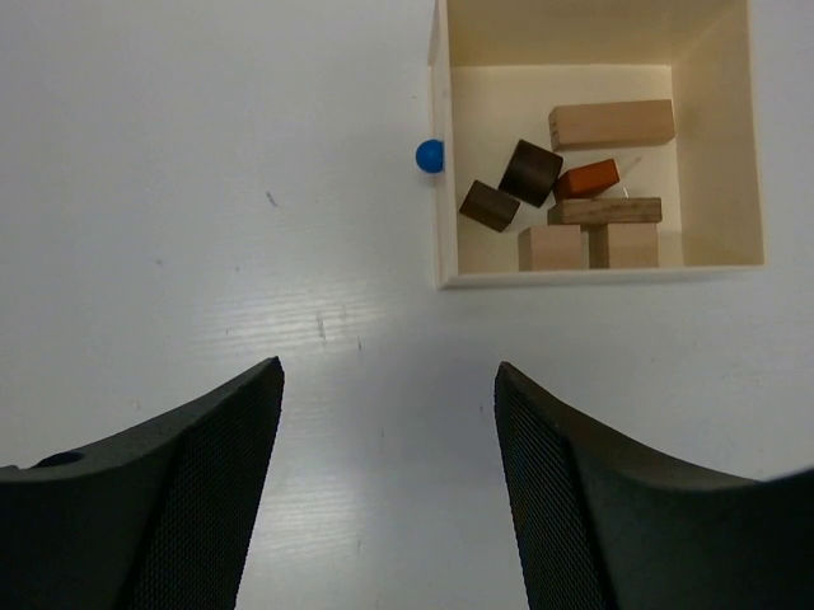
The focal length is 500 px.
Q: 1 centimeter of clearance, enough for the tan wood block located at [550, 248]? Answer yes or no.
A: No
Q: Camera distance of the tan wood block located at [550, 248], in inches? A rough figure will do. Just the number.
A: 11
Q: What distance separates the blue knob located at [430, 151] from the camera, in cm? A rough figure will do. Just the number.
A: 28
